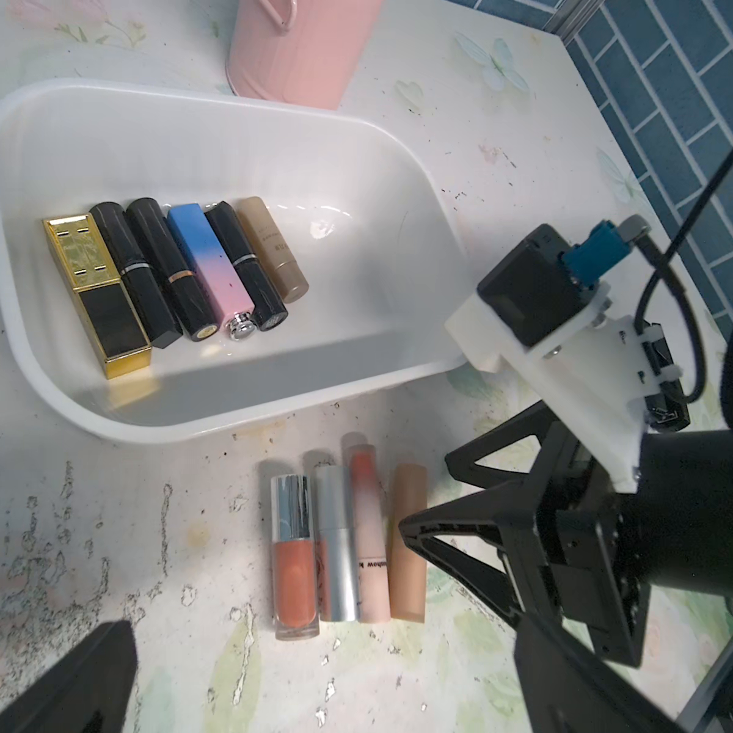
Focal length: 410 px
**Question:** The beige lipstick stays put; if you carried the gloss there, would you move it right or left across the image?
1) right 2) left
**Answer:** 1) right

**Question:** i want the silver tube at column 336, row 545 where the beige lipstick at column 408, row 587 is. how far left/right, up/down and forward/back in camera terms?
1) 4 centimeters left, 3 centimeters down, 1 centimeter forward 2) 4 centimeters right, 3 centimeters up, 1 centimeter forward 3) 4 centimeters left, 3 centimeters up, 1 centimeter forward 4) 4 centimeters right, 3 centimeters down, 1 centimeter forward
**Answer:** 4) 4 centimeters right, 3 centimeters down, 1 centimeter forward

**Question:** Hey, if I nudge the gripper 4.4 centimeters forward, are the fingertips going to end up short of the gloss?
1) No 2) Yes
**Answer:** 2) Yes

